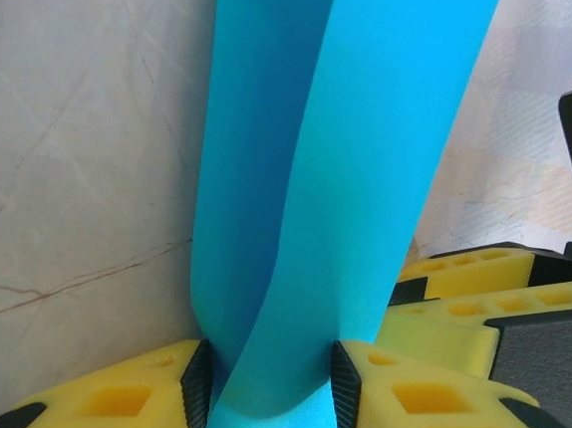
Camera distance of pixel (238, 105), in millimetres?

68 mm.

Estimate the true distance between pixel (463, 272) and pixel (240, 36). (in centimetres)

12.4 cm.

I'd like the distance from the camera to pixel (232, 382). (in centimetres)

8.4 cm.

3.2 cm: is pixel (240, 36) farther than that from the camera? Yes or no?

Yes.

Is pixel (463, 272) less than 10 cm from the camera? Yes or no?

No.

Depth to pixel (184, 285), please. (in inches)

3.5 in.

